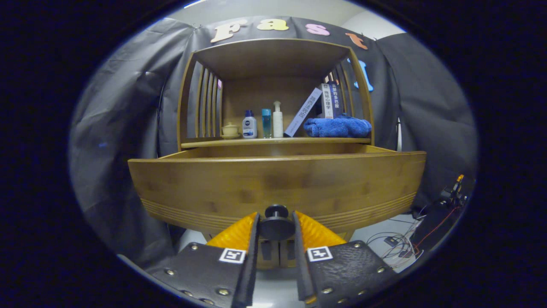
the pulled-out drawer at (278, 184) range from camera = 149 mm.
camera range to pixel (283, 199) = 152 mm.
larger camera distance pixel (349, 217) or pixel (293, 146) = Pixel (293, 146).
